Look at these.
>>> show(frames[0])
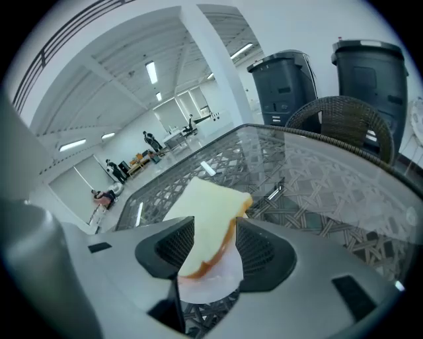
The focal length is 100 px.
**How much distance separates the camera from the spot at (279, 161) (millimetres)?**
183

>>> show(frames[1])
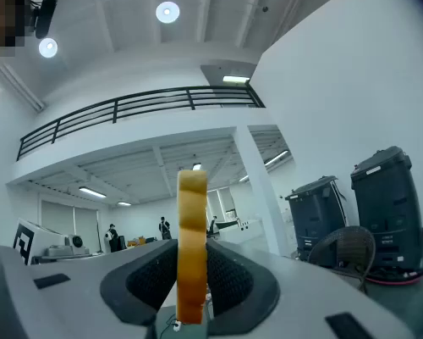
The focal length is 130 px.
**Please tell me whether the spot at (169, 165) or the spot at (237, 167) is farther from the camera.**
spot at (237, 167)

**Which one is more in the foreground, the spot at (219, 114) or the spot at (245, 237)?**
spot at (219, 114)

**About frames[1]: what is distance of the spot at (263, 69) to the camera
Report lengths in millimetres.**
2367

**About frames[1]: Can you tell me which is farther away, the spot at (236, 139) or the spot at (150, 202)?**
spot at (150, 202)

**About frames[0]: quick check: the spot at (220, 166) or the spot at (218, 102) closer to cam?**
spot at (220, 166)

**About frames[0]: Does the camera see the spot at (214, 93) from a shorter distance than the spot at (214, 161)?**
Nope

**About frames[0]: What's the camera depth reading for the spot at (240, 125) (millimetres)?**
397

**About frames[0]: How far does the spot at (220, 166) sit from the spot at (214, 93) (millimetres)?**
6276

